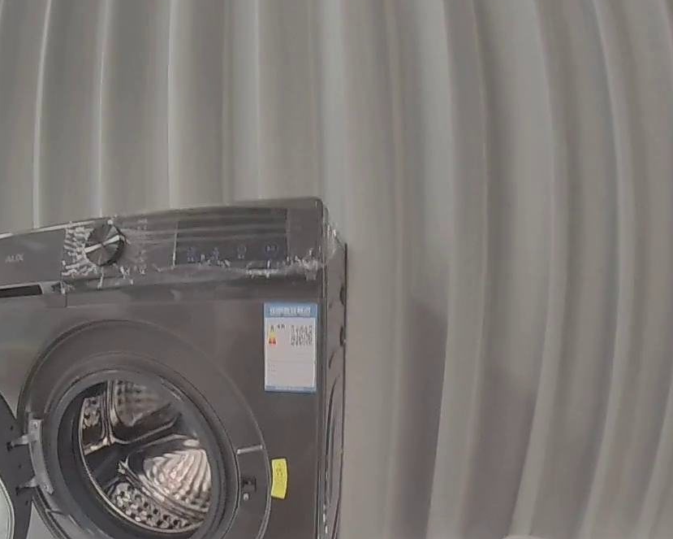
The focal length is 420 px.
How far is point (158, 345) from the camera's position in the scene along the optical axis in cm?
53.3

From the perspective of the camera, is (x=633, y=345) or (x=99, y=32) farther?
(x=99, y=32)

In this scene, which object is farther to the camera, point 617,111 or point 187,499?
point 617,111

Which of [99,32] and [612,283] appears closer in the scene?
[612,283]

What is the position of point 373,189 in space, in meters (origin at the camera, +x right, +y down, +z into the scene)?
(0.083, -0.178, 0.961)

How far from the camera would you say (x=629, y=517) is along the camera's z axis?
2.871 feet

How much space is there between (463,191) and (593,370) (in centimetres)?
51.0

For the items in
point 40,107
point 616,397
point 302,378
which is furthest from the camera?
point 40,107

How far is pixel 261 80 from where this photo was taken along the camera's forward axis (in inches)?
39.27

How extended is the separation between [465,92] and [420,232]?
1.096 ft

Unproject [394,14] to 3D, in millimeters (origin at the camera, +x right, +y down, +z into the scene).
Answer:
(151, -630, 1013)

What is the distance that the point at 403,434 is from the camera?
961mm

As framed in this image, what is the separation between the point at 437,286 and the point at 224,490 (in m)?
0.619

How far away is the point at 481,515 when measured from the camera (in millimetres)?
930

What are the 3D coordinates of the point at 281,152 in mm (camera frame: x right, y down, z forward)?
(-124, -278, 1009)

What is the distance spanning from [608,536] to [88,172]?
1.687 m

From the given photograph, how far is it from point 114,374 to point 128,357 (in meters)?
0.034

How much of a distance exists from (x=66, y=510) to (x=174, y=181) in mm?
776

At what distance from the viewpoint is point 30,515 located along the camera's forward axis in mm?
534

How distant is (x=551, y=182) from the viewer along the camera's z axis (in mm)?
913

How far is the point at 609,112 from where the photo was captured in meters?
0.932

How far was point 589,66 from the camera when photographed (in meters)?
0.954

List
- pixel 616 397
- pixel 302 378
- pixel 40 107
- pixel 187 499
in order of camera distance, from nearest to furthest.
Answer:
1. pixel 302 378
2. pixel 187 499
3. pixel 616 397
4. pixel 40 107
